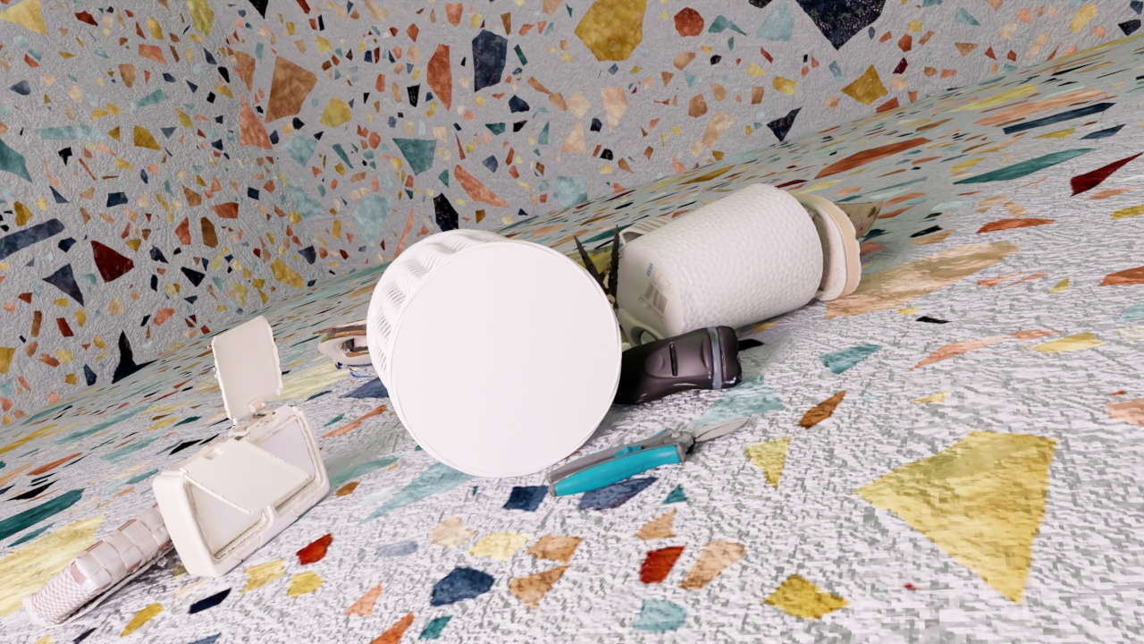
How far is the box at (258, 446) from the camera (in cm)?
66.8
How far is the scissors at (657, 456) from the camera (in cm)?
57.8
